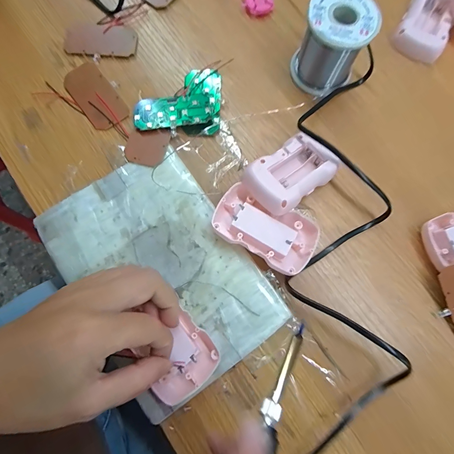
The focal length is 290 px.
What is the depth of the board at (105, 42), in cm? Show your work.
Endpoints: (64, 38), (137, 43)
True size ≈ 7.8 cm
Size in the image = sqrt((137 - 64)^2 + (43 - 38)^2) = 73 px
Depth = focal length * true size / size in the image = 290 * 7.8 / 73 = 31.0 cm
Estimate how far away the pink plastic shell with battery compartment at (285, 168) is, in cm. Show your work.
Endpoints: (253, 199), (323, 146)
True size ≈ 7.9 cm
Size in the image = sqrt((323 - 253)^2 + (199 - 146)^2) = 88 px
Depth = focal length * true size / size in the image = 290 * 7.9 / 88 = 26.0 cm
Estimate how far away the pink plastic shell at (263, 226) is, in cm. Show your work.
Endpoints: (219, 201), (312, 256)
True size ≈ 9.4 cm
Size in the image = sqrt((312 - 219)^2 + (256 - 201)^2) = 108 px
Depth = focal length * true size / size in the image = 290 * 9.4 / 108 = 25.2 cm
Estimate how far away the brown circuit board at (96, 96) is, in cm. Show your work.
Endpoints: (74, 68), (116, 124)
True size ≈ 7.0 cm
Size in the image = sqrt((116 - 74)^2 + (124 - 68)^2) = 70 px
Depth = focal length * true size / size in the image = 290 * 7.0 / 70 = 29.0 cm
